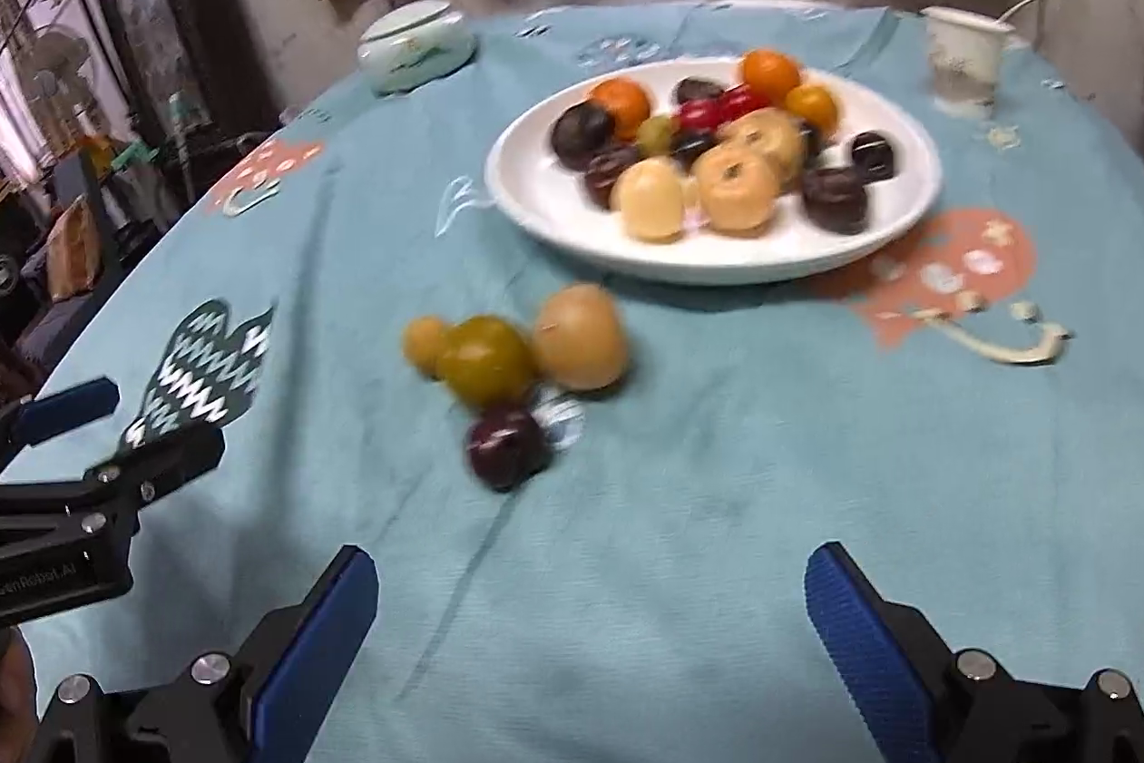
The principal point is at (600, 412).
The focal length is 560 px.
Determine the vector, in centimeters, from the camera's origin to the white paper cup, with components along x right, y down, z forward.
(27.4, -26.0, 27.9)
